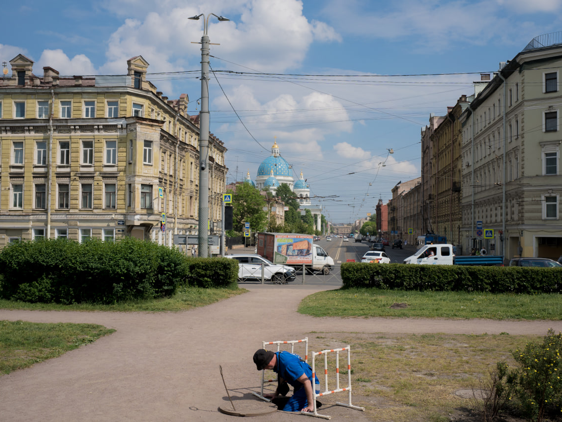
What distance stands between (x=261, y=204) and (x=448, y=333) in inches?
2574

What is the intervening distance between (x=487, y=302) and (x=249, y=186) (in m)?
63.2

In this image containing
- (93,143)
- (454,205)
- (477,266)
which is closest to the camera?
(477,266)

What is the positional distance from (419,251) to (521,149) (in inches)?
477

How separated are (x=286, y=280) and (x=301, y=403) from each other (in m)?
22.6

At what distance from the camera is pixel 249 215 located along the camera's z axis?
3076 inches

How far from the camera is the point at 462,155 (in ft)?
201

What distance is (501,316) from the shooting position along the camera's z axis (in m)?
15.4

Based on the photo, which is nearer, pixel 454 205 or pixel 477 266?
pixel 477 266

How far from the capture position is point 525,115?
125 feet

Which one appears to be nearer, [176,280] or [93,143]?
[176,280]

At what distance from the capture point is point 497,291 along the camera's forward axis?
19754 mm

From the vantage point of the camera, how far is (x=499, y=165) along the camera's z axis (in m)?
44.9

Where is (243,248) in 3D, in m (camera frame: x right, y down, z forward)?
(-5.72, 5.65, 79.38)

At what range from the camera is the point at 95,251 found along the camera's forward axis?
56.1ft

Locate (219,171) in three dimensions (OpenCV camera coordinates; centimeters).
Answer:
(-795, -506, 6759)

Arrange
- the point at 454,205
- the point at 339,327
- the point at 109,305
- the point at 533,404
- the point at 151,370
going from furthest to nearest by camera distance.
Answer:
1. the point at 454,205
2. the point at 109,305
3. the point at 339,327
4. the point at 151,370
5. the point at 533,404

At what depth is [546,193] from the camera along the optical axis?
123 feet

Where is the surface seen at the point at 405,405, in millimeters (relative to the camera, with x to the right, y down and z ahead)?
(1744, 2731, 7298)

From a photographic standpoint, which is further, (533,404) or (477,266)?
(477,266)

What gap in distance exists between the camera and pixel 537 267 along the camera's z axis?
776 inches

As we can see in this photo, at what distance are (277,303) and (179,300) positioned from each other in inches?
145

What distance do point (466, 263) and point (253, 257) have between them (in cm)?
1213
